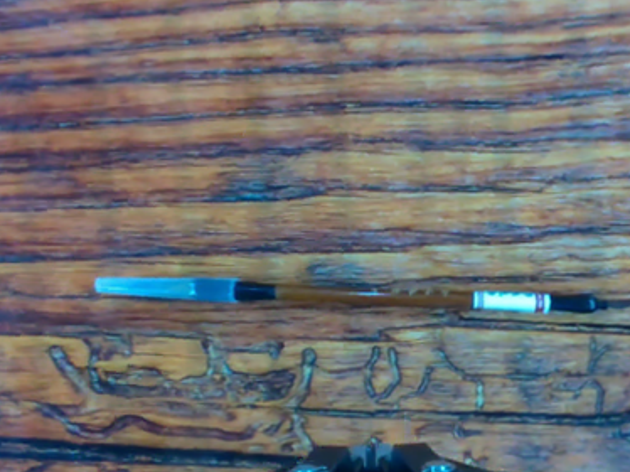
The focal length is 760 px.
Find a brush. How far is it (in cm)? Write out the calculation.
Position in the image: (196, 289)
Endpoints: (95, 286), (605, 302)
Apparent size = sqrt((605 - 95)^2 + (302 - 286)^2) = 510 px
Real size: about 25.1 cm
Depth = focal length * real size / apparent size = 760 * 25.1 / 510 = 37.4 cm
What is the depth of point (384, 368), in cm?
37.8
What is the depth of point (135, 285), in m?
0.379
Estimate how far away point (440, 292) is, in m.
0.372
